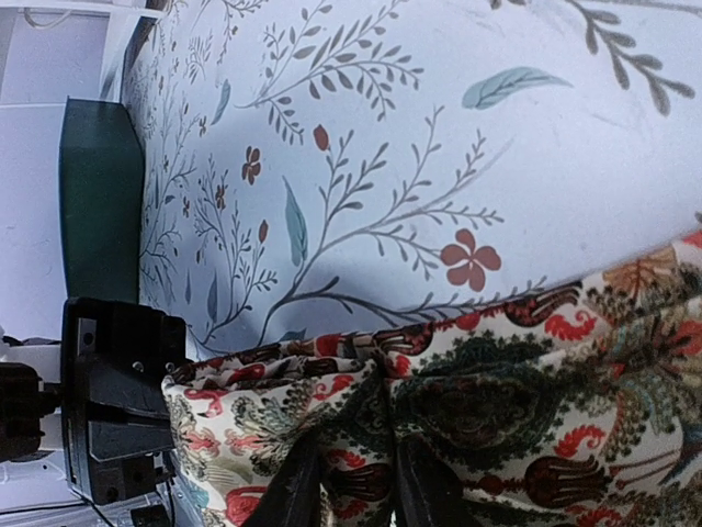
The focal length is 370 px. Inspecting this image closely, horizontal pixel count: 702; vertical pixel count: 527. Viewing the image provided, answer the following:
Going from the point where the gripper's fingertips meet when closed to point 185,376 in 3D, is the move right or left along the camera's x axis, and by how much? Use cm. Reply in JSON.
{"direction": "left", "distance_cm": 4.8}

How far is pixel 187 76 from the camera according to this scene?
0.211 metres

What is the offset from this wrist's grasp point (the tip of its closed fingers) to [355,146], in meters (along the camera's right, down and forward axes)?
(-0.001, -0.085, 0.010)

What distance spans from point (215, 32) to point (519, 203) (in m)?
0.193

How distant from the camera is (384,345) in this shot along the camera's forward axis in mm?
93

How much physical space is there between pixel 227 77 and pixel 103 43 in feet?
2.218

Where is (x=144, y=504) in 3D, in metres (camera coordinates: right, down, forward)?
(-0.479, 0.558, 0.641)

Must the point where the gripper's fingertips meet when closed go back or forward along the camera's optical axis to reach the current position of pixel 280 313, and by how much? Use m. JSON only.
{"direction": "forward", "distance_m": 0.049}

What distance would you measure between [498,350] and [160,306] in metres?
0.304

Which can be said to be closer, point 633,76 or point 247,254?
point 633,76

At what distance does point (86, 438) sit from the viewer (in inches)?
4.78

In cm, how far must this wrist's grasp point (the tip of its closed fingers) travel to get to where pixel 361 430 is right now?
1.3

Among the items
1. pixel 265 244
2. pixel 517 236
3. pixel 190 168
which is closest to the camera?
pixel 517 236

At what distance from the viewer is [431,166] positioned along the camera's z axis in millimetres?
85

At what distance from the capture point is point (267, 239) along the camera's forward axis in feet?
0.472

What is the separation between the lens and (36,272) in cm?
50.6

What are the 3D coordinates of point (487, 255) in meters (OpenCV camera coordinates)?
(0.029, -0.001, 0.077)

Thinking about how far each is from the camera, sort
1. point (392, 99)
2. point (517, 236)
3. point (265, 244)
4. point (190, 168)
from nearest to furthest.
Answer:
1. point (517, 236)
2. point (392, 99)
3. point (265, 244)
4. point (190, 168)

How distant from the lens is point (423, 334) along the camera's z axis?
0.086m

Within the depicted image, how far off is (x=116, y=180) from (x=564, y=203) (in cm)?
34.9

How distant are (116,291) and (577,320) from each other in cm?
41.9

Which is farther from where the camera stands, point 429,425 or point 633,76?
point 429,425

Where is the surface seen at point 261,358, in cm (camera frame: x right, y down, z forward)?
(-2.7, 2.8, 10.4)

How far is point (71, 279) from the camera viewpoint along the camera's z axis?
29.9 cm

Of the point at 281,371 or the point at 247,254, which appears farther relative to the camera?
the point at 247,254

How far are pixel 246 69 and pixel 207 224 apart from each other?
8.5cm

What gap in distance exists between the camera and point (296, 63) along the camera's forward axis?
121mm
